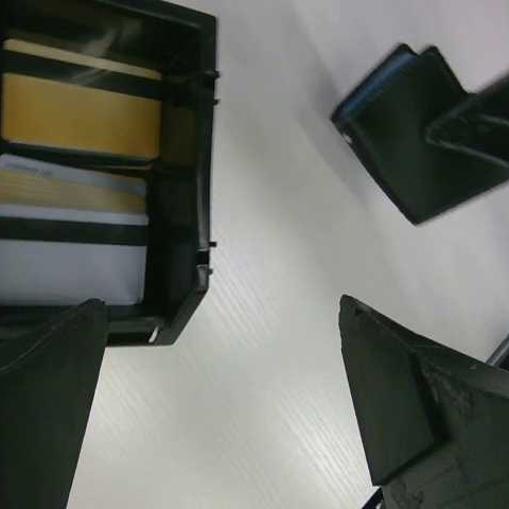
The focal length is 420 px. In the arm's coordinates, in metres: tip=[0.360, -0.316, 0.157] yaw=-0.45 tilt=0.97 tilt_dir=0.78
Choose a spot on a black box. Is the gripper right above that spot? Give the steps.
Black box: at (172, 41)
Spot straight below the gripper: (143, 291)
Offset right in the picture: about 0.007 m
Offset up in the picture: about 0.135 m
Picture right, in the arm's axes = (cos(yaw), sin(yaw)) = (cos(-0.45), sin(-0.45)) = (0.900, -0.435)
Picture up, in the arm's axes = (-sin(yaw), cos(yaw)) = (0.435, 0.900)
Move = offset right * picture right + offset up * picture up = 0.007 * (0.900, -0.435) + 0.135 * (0.435, 0.900) = (0.065, 0.118) m
Goal = tip + move = (0.360, -0.316) + (0.065, 0.118) = (0.425, -0.198) m
Length of the move = sqrt(0.065^2 + 0.118^2) = 0.135 m
Lined up (within 0.02 m)? 0.135 >= 0.02, so no
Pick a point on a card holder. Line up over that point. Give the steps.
Card holder: at (384, 119)
Spot straight below the gripper: (143, 291)
Offset right in the picture: about 0.153 m
Offset up in the picture: about 0.112 m
Picture right, in the arm's axes = (cos(yaw), sin(yaw)) = (cos(-0.45), sin(-0.45)) = (0.900, -0.435)
Picture up, in the arm's axes = (-sin(yaw), cos(yaw)) = (0.435, 0.900)
Move = offset right * picture right + offset up * picture up = 0.153 * (0.900, -0.435) + 0.112 * (0.435, 0.900) = (0.186, 0.034) m
Goal = tip + move = (0.360, -0.316) + (0.186, 0.034) = (0.546, -0.282) m
Length of the move = sqrt(0.186^2 + 0.034^2) = 0.189 m
Lined up already (within 0.02 m)? 0.189 >= 0.02, so no
